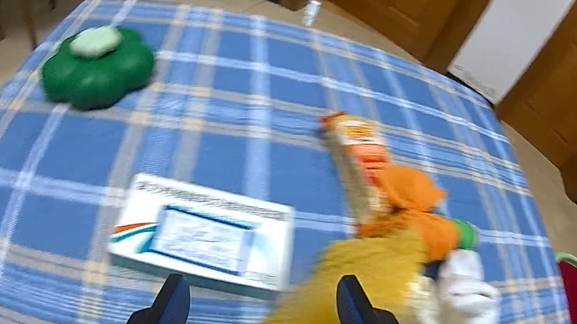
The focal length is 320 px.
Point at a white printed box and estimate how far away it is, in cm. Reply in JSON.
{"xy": [207, 233], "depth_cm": 15.6}
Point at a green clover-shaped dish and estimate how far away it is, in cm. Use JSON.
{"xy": [97, 66], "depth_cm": 19.3}
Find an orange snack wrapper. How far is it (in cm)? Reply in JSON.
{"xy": [357, 145], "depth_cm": 21.3}
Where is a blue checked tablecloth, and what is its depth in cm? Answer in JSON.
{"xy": [217, 86], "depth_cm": 24.5}
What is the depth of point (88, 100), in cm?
19.3
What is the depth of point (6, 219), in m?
0.15
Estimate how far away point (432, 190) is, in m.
0.20
